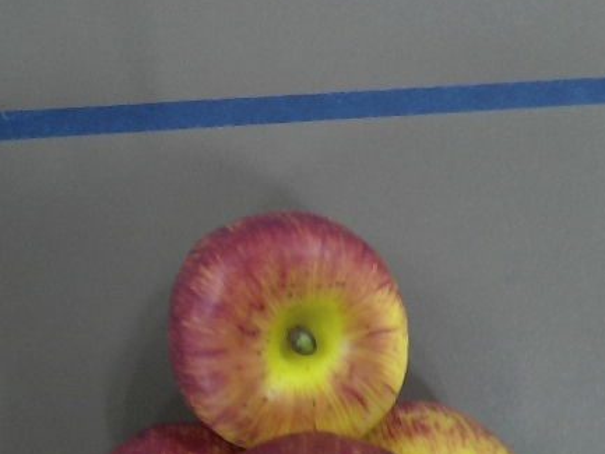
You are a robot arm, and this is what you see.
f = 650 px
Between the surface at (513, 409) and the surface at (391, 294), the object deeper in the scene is the surface at (513, 409).
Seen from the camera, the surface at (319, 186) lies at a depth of 22.8 cm.
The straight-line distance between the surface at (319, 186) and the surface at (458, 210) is 5.1 cm.
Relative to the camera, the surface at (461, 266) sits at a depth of 23.5 cm.
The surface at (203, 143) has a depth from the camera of 22.3 cm.
